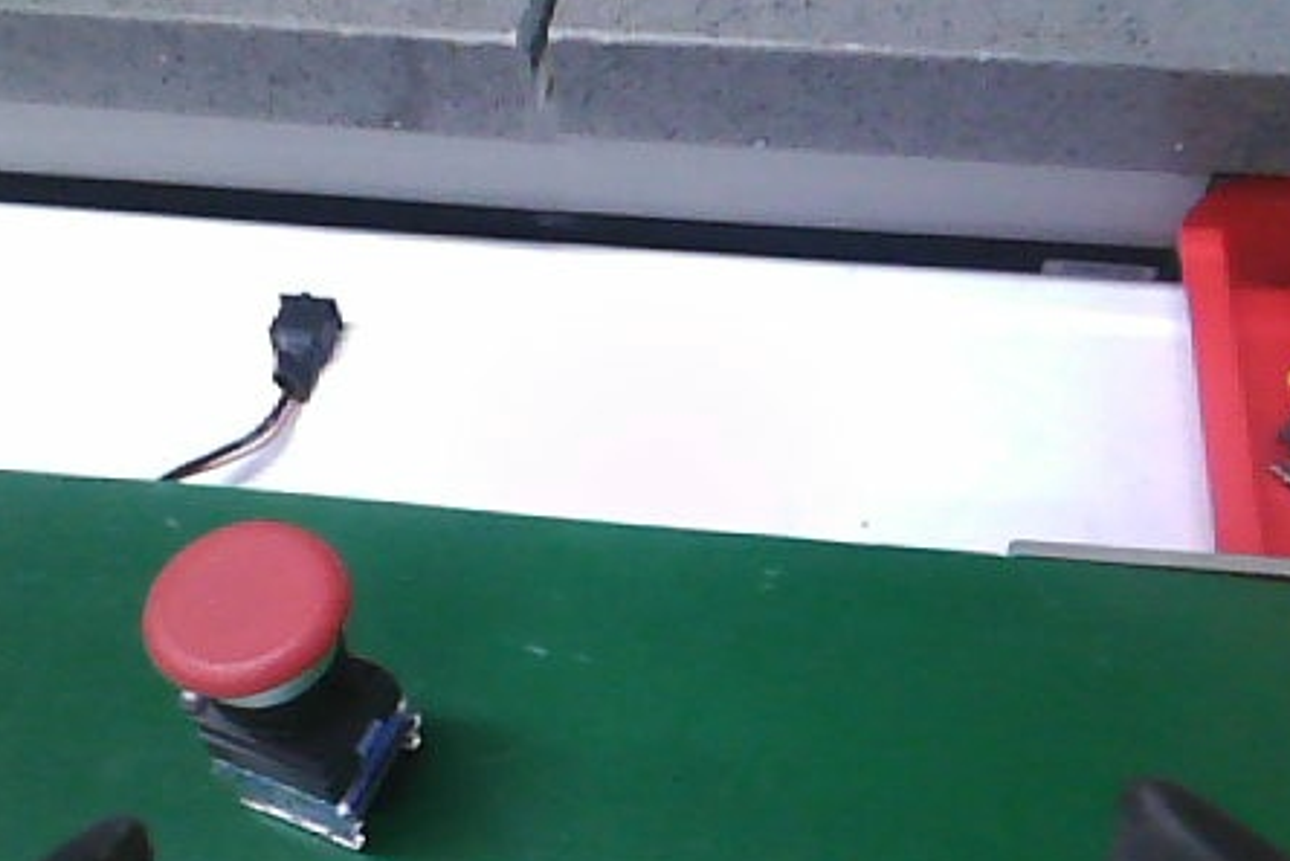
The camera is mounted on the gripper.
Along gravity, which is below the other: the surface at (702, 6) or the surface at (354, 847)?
the surface at (354, 847)

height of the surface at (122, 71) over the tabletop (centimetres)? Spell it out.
seven centimetres

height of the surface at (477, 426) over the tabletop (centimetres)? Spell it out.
zero centimetres

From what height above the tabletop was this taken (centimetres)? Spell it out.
thirty-six centimetres

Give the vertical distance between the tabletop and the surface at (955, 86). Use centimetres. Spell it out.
eight centimetres

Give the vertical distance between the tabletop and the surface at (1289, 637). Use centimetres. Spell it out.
seven centimetres

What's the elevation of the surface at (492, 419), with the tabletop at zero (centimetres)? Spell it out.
zero centimetres

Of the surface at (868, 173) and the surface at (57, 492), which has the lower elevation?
the surface at (868, 173)

